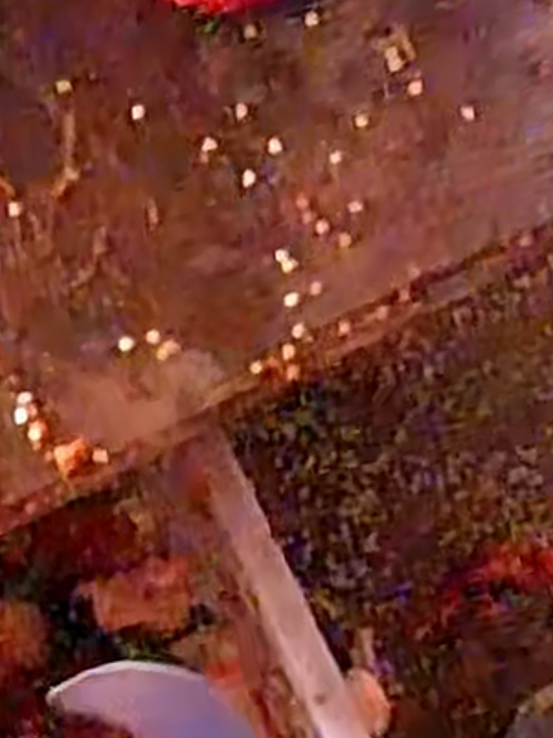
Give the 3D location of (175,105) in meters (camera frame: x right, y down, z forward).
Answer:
(-0.037, -0.094, 0.501)

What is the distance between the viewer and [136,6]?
0.51 metres

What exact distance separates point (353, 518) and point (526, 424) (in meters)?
0.12

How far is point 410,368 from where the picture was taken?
86.6cm

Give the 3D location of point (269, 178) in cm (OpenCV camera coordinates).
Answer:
(-0.3, -6.7, 49.7)

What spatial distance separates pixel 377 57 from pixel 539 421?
0.40m

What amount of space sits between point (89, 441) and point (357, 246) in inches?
4.63

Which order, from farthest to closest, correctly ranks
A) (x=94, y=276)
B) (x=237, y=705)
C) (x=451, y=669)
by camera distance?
(x=451, y=669) > (x=237, y=705) > (x=94, y=276)

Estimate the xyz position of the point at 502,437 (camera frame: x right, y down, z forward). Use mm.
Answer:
(137, 43, 853)

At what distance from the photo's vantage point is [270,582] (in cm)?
51.6

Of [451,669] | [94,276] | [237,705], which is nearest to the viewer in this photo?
[94,276]

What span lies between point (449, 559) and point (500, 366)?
0.417 feet

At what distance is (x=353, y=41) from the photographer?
51.3cm

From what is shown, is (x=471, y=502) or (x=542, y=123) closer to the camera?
(x=542, y=123)

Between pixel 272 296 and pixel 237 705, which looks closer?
pixel 272 296

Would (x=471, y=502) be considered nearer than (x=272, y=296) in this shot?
No

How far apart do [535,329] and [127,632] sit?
1.191ft

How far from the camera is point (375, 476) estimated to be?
848 millimetres

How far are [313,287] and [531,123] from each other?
10.0cm

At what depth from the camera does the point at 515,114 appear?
51.1 cm

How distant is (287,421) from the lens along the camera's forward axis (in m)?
0.85

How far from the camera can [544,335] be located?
0.88 meters

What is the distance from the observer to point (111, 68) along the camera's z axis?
0.50 meters
